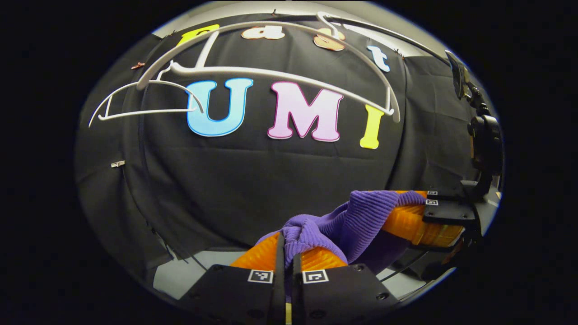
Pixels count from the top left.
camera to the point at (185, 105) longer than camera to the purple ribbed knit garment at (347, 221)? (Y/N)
Y
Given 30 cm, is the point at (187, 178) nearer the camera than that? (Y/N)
N
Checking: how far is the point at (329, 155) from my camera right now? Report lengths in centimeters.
about 66.4 cm
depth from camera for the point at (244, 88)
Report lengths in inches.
about 21.5 in
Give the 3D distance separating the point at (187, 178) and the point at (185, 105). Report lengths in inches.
about 16.3 in
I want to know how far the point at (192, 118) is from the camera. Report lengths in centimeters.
about 53.1 cm
